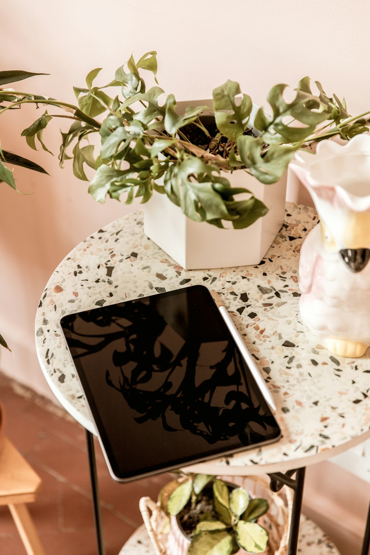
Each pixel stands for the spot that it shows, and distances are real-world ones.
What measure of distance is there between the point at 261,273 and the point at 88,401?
300 mm

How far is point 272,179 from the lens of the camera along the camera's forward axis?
1.65ft

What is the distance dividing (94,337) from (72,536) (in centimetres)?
91

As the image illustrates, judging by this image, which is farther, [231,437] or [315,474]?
[315,474]

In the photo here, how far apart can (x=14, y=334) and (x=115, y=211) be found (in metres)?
0.68

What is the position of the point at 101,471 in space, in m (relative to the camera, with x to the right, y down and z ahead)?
(-0.23, 0.53, 1.47)

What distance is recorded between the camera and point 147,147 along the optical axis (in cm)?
67

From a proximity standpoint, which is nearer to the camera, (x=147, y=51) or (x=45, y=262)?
(x=147, y=51)

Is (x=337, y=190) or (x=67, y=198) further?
(x=67, y=198)

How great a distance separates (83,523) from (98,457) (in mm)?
200

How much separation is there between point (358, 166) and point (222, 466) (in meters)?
0.35

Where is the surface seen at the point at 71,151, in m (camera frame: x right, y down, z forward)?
(-0.25, -0.27, 1.18)

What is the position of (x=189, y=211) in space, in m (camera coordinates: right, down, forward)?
(0.00, -0.06, 0.52)

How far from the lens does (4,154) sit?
36.9 inches

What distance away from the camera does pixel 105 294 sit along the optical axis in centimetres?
73

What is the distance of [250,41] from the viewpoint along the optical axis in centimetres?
84

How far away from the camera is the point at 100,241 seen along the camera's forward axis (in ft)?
2.67

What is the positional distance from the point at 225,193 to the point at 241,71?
44 centimetres

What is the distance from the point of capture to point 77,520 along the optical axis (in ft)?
4.50

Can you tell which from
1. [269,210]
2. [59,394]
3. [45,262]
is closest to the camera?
[59,394]

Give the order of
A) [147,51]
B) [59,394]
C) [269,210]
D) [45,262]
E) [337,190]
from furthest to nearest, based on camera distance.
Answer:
[45,262] → [147,51] → [269,210] → [59,394] → [337,190]

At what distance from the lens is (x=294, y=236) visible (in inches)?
32.0

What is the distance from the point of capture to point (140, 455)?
1.74 ft
